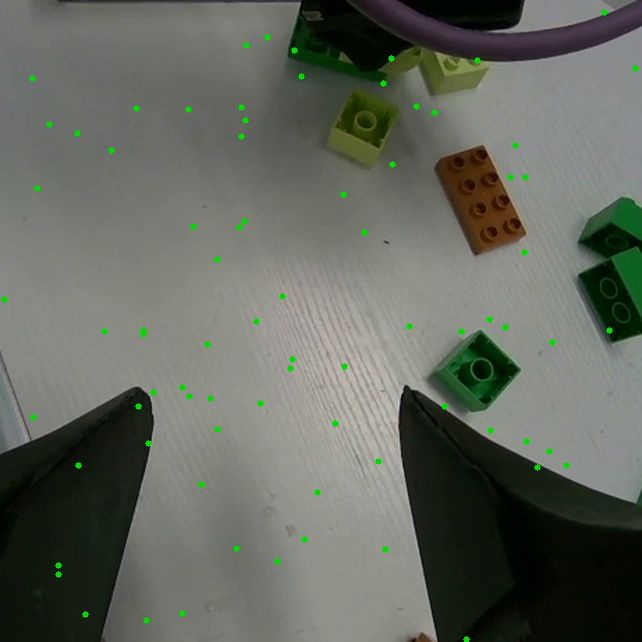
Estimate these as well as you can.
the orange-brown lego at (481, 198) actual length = 6.2 centimetres
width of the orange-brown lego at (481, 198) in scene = 3.4 centimetres
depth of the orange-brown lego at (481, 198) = 33.1 centimetres
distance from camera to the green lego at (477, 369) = 30.6 centimetres
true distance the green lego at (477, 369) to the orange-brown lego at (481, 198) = 10.7 centimetres
